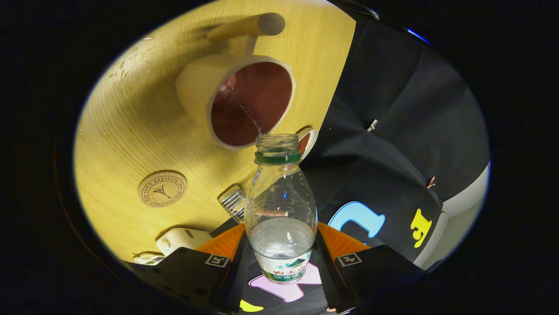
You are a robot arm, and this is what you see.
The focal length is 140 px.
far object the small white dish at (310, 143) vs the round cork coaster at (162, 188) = small white dish
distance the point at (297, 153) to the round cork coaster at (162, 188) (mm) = 240
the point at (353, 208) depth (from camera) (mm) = 629
